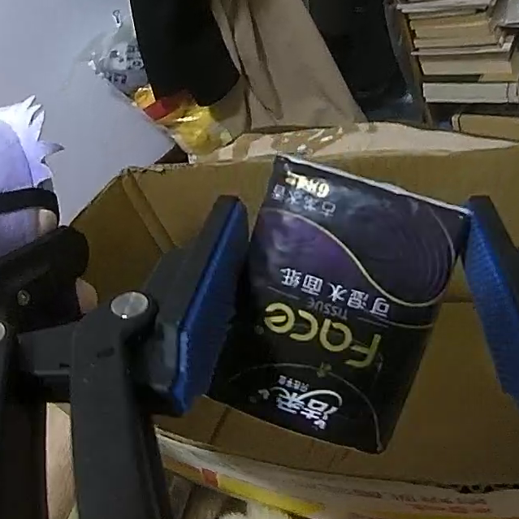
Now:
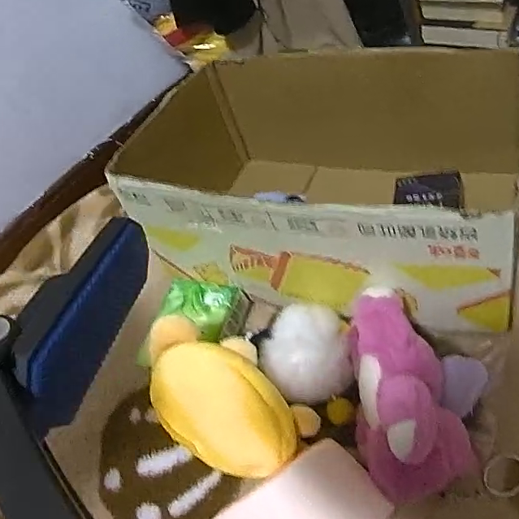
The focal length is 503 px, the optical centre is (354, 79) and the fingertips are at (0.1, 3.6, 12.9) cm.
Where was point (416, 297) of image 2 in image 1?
out of view
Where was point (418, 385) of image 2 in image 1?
out of view
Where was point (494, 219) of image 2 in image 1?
[512, 492]
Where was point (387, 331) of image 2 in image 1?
out of view
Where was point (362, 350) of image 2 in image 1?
out of view
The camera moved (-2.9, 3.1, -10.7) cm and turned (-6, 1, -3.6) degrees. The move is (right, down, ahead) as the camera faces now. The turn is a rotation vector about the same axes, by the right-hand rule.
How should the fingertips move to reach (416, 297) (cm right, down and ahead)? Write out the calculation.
In image 1: out of view, so can't triangulate
Depth: about 25.5 cm
Right of the camera: about 3.4 cm
Down from the camera: about 12.0 cm
Offset = (right, down, depth) - fingertips = (3.4, 12.0, 25.5) - (0.1, 3.6, 12.9) = (3.3, 8.4, 12.6) cm
Between the fingers? no
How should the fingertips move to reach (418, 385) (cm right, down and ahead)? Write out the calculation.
In image 1: out of view, so can't triangulate
Depth: about 20.1 cm
Right of the camera: about 3.0 cm
Down from the camera: about 14.2 cm
Offset = (right, down, depth) - fingertips = (3.0, 14.2, 20.1) - (0.1, 3.6, 12.9) = (2.9, 10.6, 7.2) cm
Between the fingers? no
